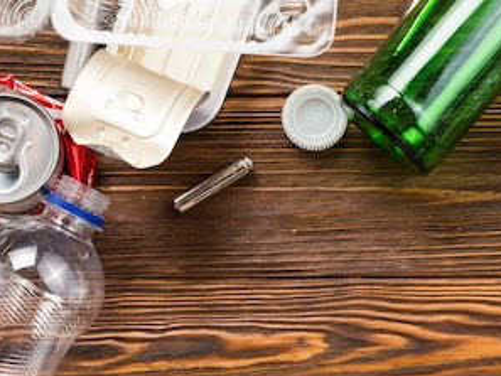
The real width of the white plastic bottle cap at pixel [314, 117] is roughly 3.2cm.
